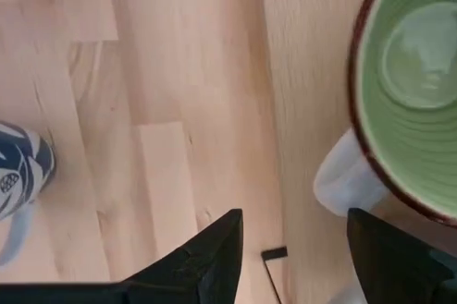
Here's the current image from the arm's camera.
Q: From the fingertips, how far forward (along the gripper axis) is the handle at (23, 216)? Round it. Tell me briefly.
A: Close to 12cm.
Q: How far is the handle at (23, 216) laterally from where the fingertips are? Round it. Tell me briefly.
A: Roughly 21cm to the left for the handle at (23, 216).
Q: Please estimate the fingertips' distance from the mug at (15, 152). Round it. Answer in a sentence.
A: Distance is 21cm.
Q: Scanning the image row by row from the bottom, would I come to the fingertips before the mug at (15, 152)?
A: Yes.
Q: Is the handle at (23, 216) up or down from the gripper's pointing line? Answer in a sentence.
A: In the gripper's frame, pointing straight at the handle at (23, 216) requires the gripper to move down.
